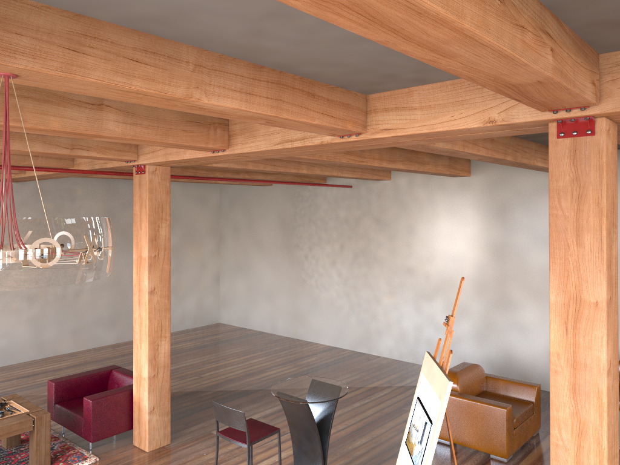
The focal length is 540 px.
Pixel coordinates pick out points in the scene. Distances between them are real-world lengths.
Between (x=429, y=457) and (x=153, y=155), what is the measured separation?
3830 millimetres

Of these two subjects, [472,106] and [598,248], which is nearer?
[598,248]

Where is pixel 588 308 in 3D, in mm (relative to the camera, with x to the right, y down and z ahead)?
(1514, 548, 2919)

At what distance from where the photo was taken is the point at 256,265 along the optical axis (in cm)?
1165

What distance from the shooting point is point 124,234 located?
10.6 meters

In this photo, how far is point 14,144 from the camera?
15.6ft

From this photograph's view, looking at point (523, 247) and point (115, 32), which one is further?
point (523, 247)

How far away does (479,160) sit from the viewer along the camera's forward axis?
5741 mm

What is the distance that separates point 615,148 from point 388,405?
16.7 ft

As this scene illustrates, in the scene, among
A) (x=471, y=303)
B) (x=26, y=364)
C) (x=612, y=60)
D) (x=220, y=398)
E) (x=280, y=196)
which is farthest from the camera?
(x=280, y=196)

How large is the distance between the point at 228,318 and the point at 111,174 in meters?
6.59

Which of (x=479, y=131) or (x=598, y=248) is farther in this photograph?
(x=479, y=131)

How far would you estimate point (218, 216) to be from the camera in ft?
40.8

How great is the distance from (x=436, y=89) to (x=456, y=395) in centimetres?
381

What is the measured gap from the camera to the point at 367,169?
8865 millimetres

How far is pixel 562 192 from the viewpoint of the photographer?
3.01 metres

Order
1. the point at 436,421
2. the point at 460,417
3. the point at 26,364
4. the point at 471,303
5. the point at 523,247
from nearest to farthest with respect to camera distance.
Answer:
the point at 436,421
the point at 460,417
the point at 523,247
the point at 471,303
the point at 26,364

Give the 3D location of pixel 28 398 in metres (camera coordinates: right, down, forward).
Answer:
(-3.90, 2.64, 7.43)

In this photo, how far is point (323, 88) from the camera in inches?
134

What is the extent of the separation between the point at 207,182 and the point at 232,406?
4370 millimetres

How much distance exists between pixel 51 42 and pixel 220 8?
68cm

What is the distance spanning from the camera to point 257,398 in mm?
7388

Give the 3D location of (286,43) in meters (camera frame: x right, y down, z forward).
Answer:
(-0.12, -0.79, 2.59)
